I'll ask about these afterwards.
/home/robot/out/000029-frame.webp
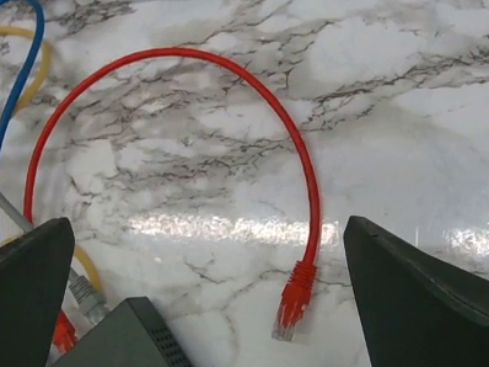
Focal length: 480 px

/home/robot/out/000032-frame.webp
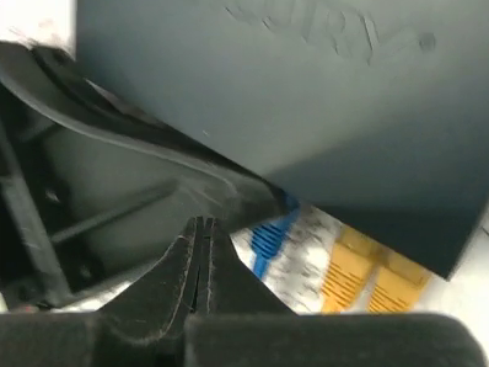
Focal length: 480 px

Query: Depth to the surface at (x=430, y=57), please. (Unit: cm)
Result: About 10.7cm.
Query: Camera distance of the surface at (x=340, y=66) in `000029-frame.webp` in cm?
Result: About 29.1cm.
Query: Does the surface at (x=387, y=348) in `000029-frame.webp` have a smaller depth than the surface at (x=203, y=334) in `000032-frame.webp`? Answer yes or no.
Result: No.
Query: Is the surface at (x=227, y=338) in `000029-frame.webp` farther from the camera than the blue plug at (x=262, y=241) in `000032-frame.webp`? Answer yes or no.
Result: Yes.
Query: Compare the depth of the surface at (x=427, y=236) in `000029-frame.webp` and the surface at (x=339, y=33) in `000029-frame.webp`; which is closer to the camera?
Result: The surface at (x=427, y=236) in `000029-frame.webp`.
